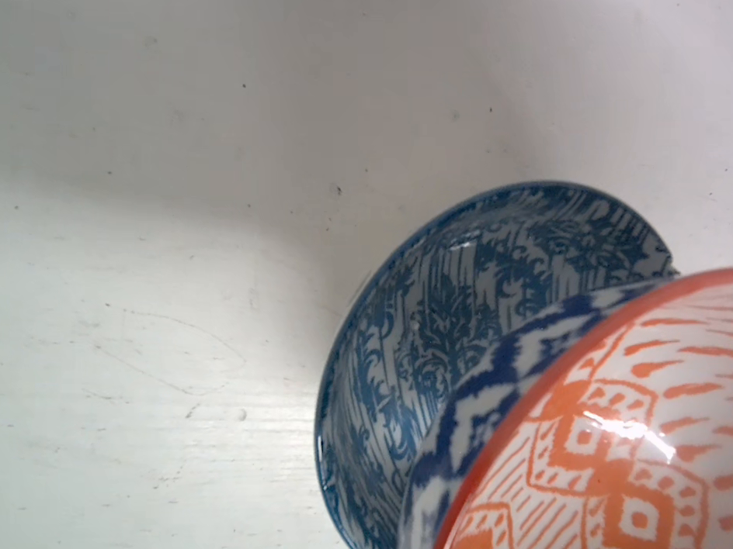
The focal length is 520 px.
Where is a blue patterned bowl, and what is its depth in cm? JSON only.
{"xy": [528, 246], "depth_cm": 17.0}
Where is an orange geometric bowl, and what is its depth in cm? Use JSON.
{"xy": [637, 533], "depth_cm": 15.2}
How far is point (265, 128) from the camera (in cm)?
15.3
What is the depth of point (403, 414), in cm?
18.3
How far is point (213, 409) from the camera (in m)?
0.173
